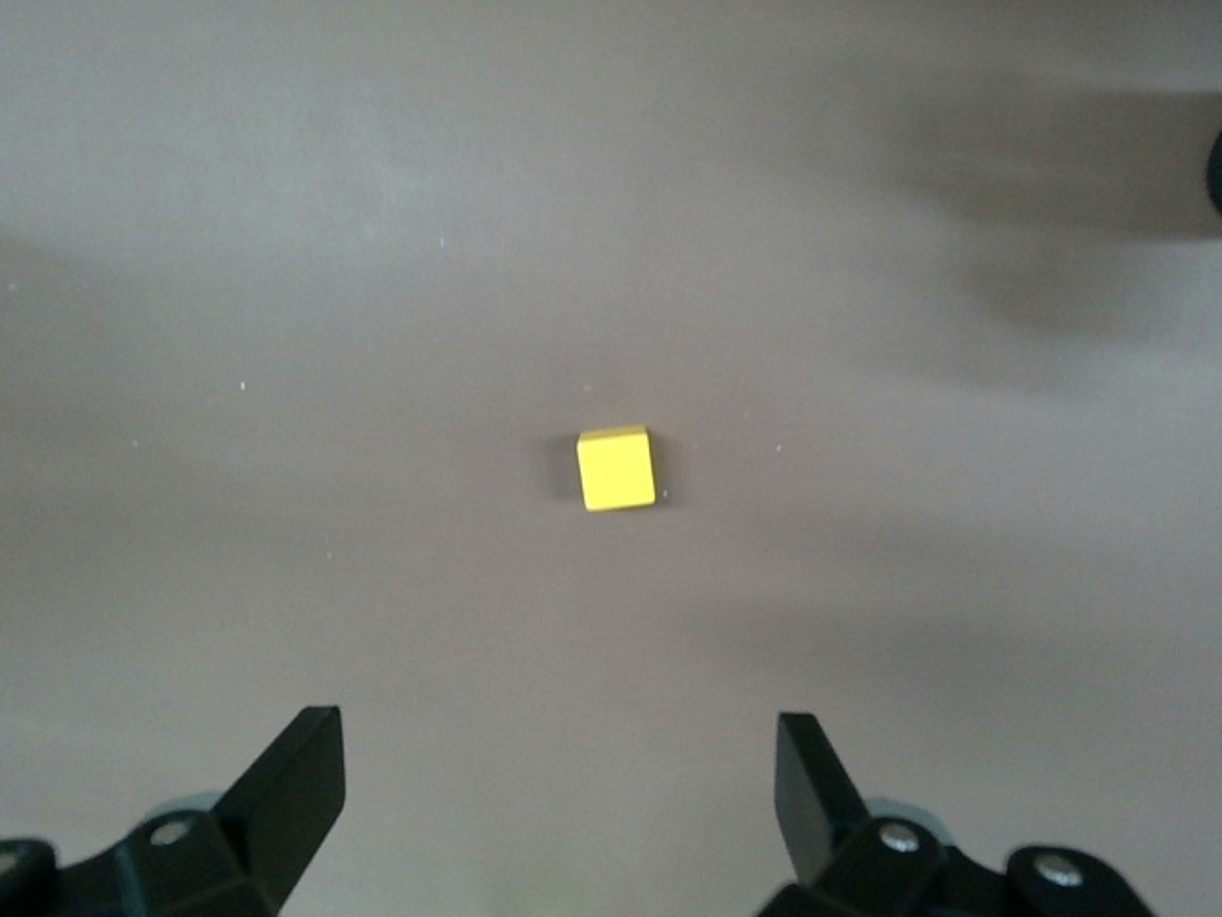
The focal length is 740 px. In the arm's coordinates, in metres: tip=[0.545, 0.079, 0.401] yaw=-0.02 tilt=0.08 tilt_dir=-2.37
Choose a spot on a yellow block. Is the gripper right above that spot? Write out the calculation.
Yellow block: at (613, 457)
Going straight down, the gripper lands at: (622, 461)
Error right in the picture: about -0.006 m
Error up in the picture: about 0.003 m
Picture right, in the arm's axes = (cos(yaw), sin(yaw)) = (cos(-0.02), sin(-0.02)) = (1.000, -0.020)
Picture up, in the arm's axes = (-sin(yaw), cos(yaw)) = (0.020, 1.000)
Move = error right * picture right + error up * picture up = -0.006 * (1.000, -0.020) + 0.003 * (0.020, 1.000) = (-0.006, 0.003) m
Target = tip + move = (0.545, 0.079) + (-0.006, 0.003) = (0.539, 0.082) m
Distance to move = sqrt((-0.006)^2 + 0.003^2) = 0.007 m
Lined up (within 0.02 m)? 0.007 < 0.02, so yes
